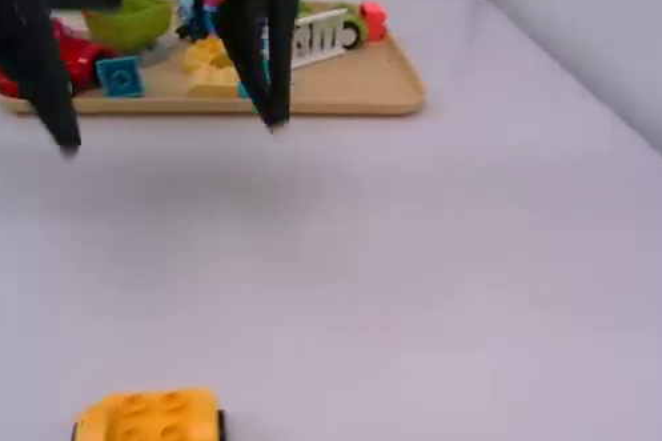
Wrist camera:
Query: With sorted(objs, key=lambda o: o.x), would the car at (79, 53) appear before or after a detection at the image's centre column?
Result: before
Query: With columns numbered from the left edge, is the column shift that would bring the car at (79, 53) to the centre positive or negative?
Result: positive
